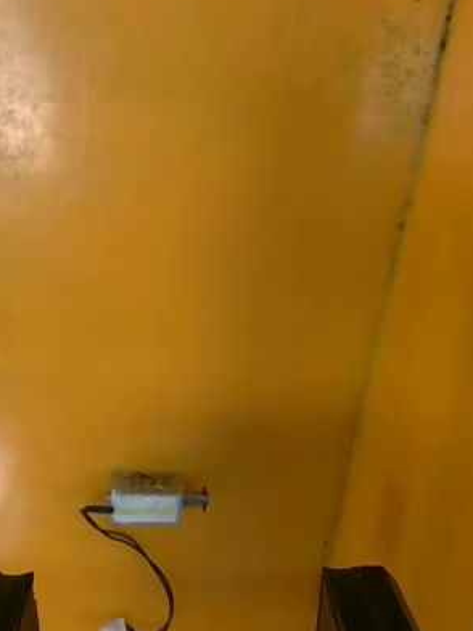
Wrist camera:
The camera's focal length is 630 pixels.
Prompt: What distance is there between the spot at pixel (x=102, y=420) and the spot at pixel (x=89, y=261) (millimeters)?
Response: 48 mm

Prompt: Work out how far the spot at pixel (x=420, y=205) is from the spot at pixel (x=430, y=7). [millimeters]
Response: 51 mm

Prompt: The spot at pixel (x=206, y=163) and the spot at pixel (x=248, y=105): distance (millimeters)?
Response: 18 mm

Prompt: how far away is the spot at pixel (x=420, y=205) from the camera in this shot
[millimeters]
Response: 177 mm

